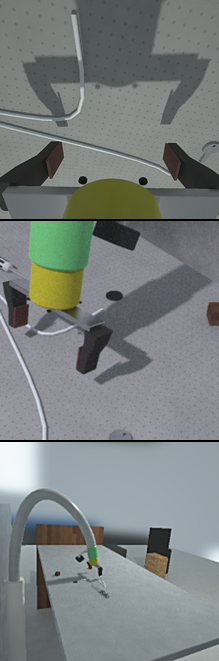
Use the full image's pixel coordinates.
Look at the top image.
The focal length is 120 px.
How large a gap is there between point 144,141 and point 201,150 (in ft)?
0.281

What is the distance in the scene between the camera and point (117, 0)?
85mm

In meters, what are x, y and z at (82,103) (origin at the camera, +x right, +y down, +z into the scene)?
(-0.028, -0.006, 0.130)

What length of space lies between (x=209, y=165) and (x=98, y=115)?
0.194 m

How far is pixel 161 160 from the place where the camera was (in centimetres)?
18.1

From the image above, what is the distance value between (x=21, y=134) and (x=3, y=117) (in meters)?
0.029

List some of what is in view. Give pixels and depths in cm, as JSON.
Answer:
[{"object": "key", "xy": [209, 150], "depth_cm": 16.3}]

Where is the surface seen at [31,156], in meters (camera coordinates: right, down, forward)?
(-0.110, 0.066, 0.176)

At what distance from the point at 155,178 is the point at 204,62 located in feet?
0.625

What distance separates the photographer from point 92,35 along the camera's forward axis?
0.097 meters

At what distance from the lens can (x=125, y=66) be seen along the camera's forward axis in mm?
109

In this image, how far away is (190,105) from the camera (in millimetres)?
129

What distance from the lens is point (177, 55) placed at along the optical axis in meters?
0.104

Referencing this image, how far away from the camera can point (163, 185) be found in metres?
0.218

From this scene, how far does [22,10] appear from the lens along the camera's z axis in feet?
0.294
